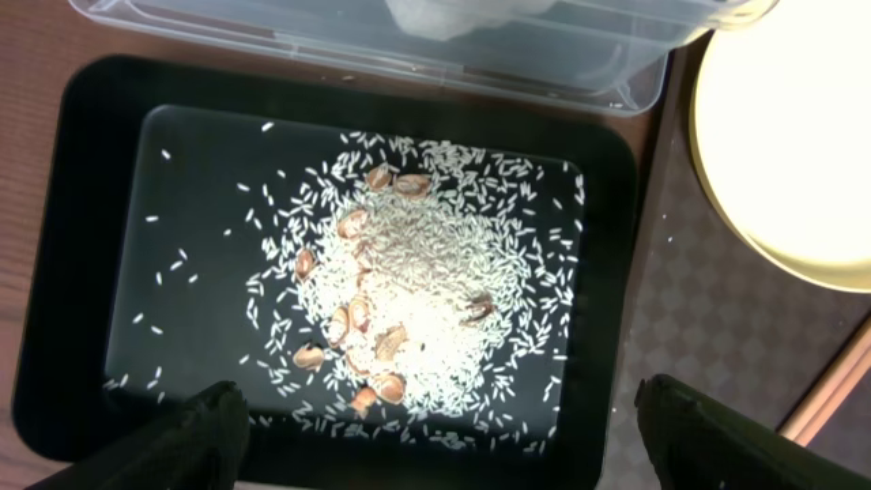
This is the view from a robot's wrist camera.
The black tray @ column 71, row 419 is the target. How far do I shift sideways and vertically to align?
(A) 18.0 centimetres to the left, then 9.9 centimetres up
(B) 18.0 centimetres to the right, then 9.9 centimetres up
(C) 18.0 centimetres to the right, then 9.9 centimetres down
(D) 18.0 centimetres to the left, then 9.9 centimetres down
D
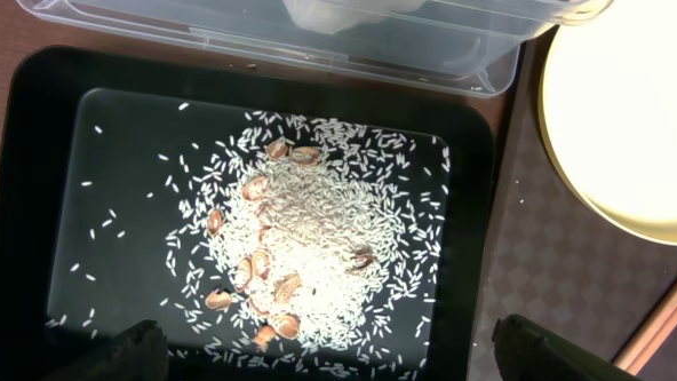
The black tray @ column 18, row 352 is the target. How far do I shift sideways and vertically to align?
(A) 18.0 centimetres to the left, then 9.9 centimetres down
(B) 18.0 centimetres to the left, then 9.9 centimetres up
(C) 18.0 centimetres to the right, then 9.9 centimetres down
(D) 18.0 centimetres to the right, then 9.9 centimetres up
A
